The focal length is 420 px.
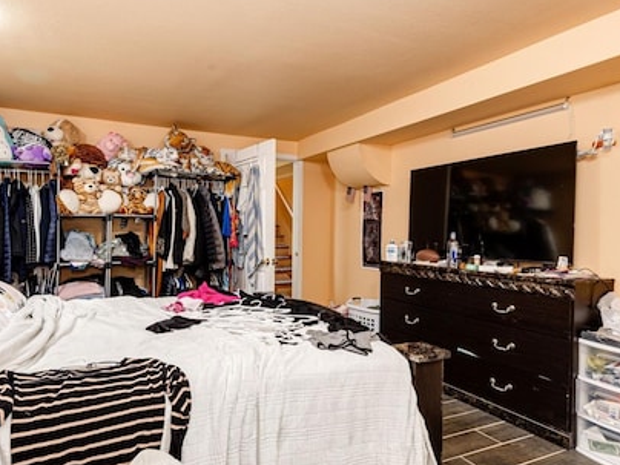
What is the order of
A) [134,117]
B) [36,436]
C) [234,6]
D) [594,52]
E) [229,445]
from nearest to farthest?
[36,436]
[229,445]
[234,6]
[594,52]
[134,117]

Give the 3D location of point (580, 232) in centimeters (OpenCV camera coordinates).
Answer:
(168, 0, 289)

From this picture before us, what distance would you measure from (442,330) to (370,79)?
1874 millimetres

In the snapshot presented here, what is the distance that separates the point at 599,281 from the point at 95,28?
314 centimetres

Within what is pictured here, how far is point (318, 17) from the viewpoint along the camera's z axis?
2122 mm

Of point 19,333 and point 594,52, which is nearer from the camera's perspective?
point 19,333

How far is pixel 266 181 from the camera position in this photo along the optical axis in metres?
3.67

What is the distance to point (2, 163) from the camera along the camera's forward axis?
3071 millimetres

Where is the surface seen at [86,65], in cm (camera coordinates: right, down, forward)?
(-146, -109, 256)

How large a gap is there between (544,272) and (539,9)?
58.1 inches

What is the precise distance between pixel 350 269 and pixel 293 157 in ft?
4.74

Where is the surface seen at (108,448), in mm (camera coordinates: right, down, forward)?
(-590, 630, 1132)

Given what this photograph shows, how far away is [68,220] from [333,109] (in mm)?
2642

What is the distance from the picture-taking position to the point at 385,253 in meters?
4.08

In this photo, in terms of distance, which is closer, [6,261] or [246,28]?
[246,28]

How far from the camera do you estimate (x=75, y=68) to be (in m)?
2.60

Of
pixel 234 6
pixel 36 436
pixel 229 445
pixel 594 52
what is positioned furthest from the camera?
pixel 594 52

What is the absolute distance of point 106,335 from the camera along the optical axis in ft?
6.06

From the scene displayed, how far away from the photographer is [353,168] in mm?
4205

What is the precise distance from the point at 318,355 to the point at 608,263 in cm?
210

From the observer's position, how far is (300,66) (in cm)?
273

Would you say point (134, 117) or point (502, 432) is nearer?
point (502, 432)

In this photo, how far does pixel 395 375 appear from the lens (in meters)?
1.65
